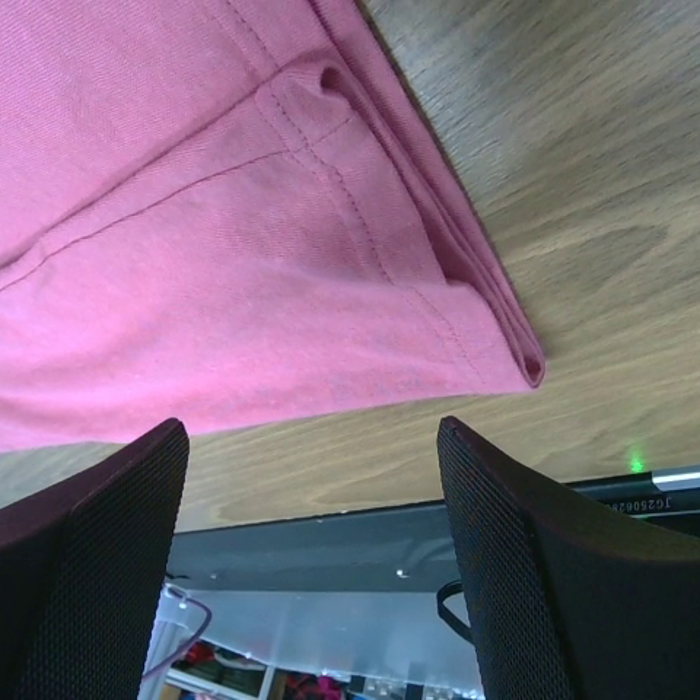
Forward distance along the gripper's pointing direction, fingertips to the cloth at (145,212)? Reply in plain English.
That'd be 6.7 centimetres.
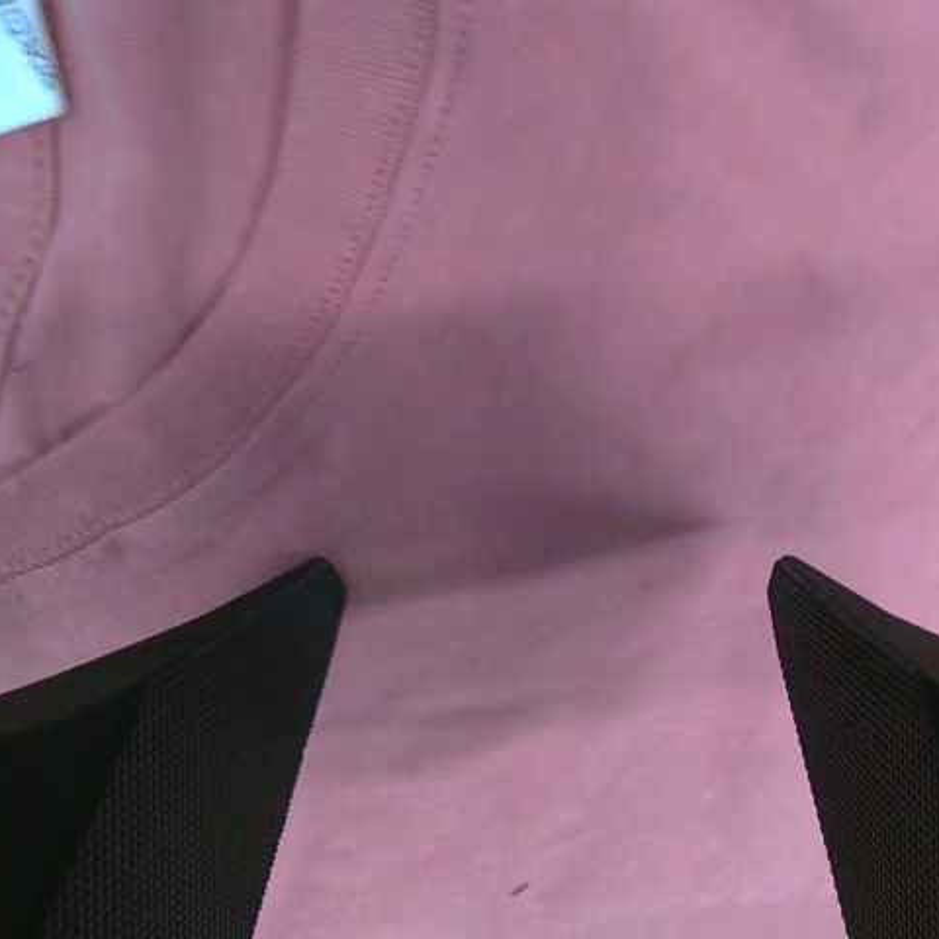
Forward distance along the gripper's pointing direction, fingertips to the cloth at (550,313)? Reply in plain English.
That'd be 3.1 centimetres.
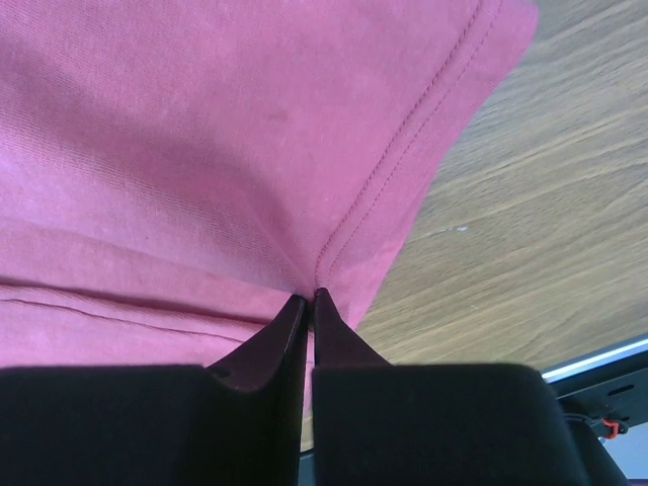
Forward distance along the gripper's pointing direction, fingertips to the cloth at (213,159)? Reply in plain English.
That'd be 2.8 centimetres.
